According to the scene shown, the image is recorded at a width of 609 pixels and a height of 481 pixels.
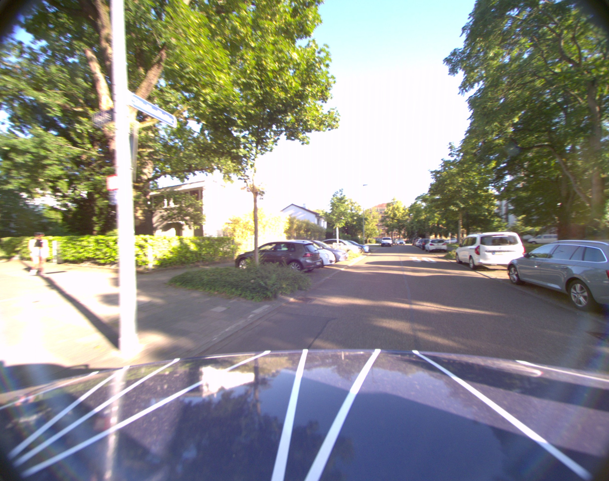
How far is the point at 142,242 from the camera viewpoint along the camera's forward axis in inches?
355

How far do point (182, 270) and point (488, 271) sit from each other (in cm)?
1448

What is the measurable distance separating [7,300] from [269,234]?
12.9 metres

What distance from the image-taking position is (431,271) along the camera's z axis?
10.5 meters

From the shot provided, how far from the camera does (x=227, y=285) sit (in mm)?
6268

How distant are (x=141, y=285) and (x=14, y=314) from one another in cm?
263

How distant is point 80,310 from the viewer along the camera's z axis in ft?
16.4

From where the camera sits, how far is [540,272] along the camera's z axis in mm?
5787

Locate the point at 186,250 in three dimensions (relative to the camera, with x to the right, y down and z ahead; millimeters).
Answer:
(-5766, 371, 10308)

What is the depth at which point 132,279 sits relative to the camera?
829cm

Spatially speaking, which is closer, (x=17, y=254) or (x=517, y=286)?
(x=517, y=286)

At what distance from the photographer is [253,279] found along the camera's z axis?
6655mm

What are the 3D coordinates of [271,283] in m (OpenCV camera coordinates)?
(-0.97, 1.14, 6.01)

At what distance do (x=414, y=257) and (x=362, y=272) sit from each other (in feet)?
33.4

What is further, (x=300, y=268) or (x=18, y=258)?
(x=18, y=258)

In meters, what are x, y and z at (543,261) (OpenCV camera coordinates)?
(6.24, 0.50, 5.61)

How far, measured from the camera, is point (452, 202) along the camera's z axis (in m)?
15.8

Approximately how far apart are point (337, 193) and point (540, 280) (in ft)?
43.9

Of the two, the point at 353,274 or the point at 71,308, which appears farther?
the point at 353,274

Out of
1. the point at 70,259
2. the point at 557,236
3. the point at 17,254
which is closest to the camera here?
the point at 70,259

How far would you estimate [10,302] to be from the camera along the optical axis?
570 cm

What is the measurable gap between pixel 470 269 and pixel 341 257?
22.0 ft

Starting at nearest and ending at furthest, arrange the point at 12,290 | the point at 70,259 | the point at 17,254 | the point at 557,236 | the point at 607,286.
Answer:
the point at 607,286 < the point at 12,290 < the point at 70,259 < the point at 17,254 < the point at 557,236
